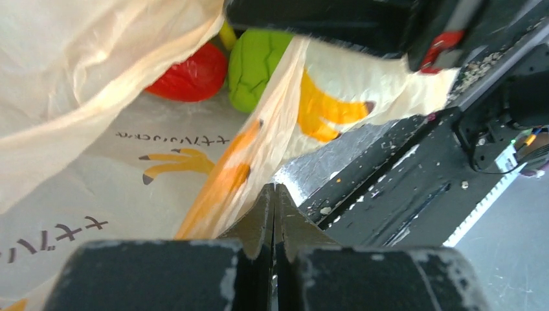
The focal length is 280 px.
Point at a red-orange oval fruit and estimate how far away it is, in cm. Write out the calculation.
Location: (188, 71)
Edge pixels: (166, 98), (226, 58)
Apparent span = sqrt((226 - 166)^2 + (98 - 58)^2) = 72 px
Real span: about 5.3 cm
Depth = focal length * real span / apparent span = 280 * 5.3 / 72 = 20.6 cm
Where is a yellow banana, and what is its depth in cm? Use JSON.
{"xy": [226, 35], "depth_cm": 21.8}
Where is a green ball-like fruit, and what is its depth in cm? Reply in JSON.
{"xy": [256, 65], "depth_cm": 19.5}
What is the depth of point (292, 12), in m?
0.12
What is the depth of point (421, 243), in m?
0.31
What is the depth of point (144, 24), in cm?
14.1
